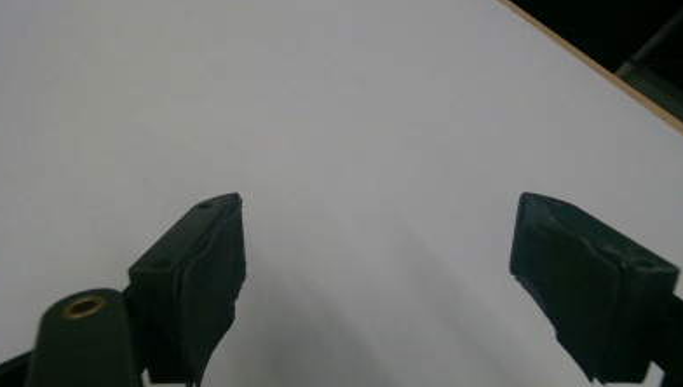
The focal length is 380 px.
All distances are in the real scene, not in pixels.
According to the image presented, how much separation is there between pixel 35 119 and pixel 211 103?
0.216ft

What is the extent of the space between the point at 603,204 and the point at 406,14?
0.200m

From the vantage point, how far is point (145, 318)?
61 mm

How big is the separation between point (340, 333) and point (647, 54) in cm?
168.3

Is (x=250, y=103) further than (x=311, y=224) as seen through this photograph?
Yes

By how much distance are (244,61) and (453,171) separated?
125 mm

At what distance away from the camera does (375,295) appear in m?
0.140

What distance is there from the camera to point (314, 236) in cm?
14.9

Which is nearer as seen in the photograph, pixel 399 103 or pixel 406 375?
pixel 406 375

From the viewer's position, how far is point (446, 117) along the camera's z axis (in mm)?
229

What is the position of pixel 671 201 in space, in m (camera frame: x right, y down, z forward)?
(0.219, 0.005, 0.248)

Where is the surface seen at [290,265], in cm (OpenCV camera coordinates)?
(-1.9, 2.6, 13.8)

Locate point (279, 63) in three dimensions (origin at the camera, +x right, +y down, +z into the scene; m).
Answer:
(-0.034, -0.072, 0.211)

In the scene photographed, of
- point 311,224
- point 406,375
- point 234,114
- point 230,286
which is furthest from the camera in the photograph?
point 234,114

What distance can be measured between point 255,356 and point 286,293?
2.3 cm

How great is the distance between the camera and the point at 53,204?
0.125m

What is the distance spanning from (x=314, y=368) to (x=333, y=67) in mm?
168

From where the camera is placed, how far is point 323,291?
135 millimetres

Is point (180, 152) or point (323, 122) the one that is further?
point (323, 122)

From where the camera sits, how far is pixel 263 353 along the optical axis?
0.384ft

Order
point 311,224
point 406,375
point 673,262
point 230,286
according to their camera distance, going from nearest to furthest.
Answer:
point 230,286 < point 406,375 < point 311,224 < point 673,262

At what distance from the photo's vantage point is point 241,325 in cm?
12.0

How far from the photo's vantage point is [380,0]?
30.6cm
